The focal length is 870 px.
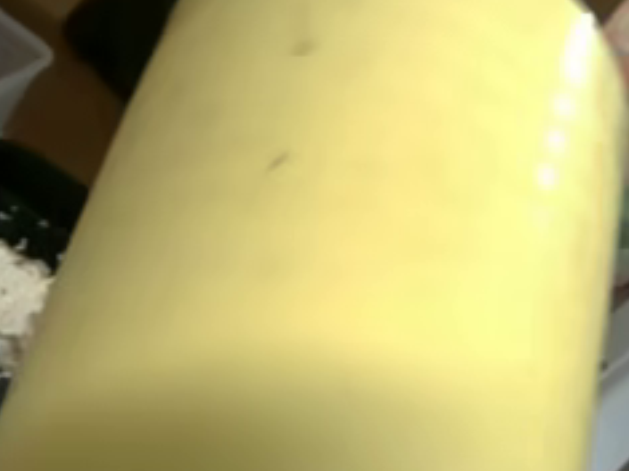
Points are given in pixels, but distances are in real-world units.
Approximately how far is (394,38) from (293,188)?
23mm

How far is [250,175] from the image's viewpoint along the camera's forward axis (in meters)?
0.090

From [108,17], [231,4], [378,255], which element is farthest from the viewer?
[108,17]

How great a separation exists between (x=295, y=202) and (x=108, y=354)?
0.076ft

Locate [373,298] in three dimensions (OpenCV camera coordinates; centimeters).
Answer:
(0.6, 0.6, 8.2)

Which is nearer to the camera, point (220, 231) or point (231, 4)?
point (220, 231)

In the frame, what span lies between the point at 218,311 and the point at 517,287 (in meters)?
0.031

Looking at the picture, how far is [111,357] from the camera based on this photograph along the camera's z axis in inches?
3.26

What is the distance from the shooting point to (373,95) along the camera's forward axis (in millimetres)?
94

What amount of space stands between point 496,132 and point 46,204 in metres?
0.603

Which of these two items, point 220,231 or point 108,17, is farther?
point 108,17

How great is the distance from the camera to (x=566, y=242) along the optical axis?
0.096 meters

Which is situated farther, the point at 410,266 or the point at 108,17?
the point at 108,17

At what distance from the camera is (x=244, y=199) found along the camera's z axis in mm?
89

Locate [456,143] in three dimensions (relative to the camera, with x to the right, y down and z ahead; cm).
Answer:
(1.5, -1.0, 9.3)

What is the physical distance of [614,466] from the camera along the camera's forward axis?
1.488 feet

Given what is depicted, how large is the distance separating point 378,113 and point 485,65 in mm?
15

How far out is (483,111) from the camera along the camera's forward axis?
9.6 centimetres

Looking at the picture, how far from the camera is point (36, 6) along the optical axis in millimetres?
924

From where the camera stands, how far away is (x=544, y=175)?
0.097m

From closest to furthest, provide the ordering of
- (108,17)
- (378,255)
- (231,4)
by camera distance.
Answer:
1. (378,255)
2. (231,4)
3. (108,17)

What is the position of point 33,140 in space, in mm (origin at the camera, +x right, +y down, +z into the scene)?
(-235, -81, 735)
